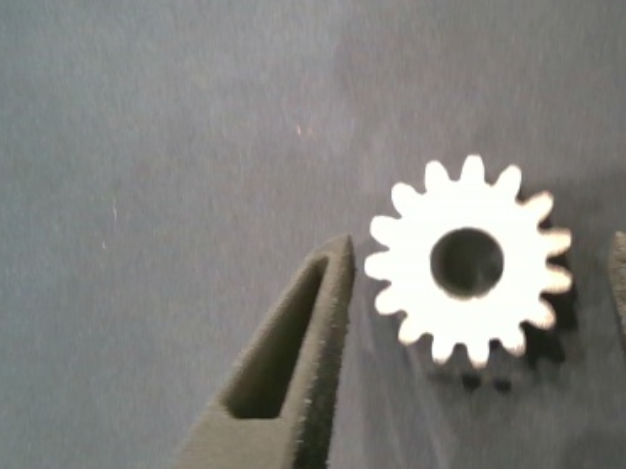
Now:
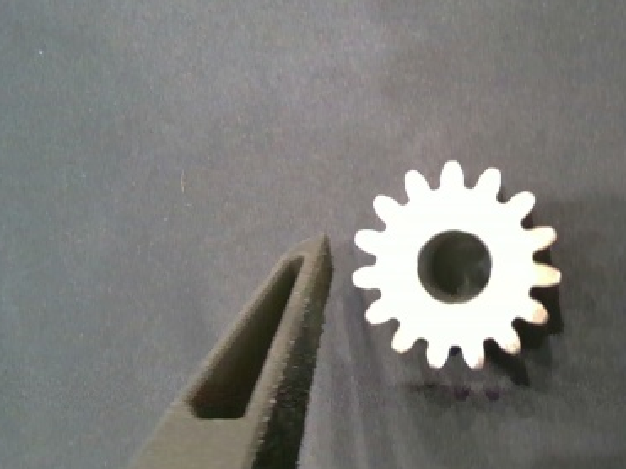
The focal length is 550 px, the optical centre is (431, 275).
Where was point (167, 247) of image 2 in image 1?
[108, 271]
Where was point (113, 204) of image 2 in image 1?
[53, 236]
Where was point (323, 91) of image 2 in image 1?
[236, 105]
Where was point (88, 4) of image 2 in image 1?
[6, 45]
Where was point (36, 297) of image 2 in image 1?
out of view
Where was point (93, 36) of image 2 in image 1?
[15, 75]
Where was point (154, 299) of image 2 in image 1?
[101, 323]
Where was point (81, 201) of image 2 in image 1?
[23, 236]
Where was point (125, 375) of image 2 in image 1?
[83, 398]
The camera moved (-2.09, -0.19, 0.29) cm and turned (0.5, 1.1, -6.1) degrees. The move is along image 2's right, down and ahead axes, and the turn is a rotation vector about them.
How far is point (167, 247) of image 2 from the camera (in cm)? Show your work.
Same point in image 1: (108, 271)
Lens distortion: small
With the camera's turn undone = (108, 271) rotated by (-0.5, -1.1, 6.1) degrees = (96, 241)
Shift in x = 96 − 167 = -71 px
Pixels from centre = 96 − 431 = -335 px
Depth = (focal length × move right − pixels from centre × move ahead) ÷ shift = (550 × (-2.09) − (-335) × 0.29) ÷ (-71) = (-1149.5 − (-97.15)) ÷ (-71) = -1052.35 ÷ (-71) = 14.8 cm
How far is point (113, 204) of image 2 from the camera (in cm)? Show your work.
Same point in image 1: (53, 236)
Lens distortion: small
With the camera's turn undone = (53, 236) rotated by (-0.5, -1.1, 6.1) degrees = (44, 199)
Shift in x = 44 − 113 = -69 px
Pixels from centre = 44 − 431 = -387 px
Depth = (focal length × move right − pixels from centre × move ahead) ÷ shift = (550 × (-2.09) − (-387) × 0.29) ÷ (-69) = (-1149.5 − (-112.23)) ÷ (-69) = -1037.27 ÷ (-69) = 15.0 cm
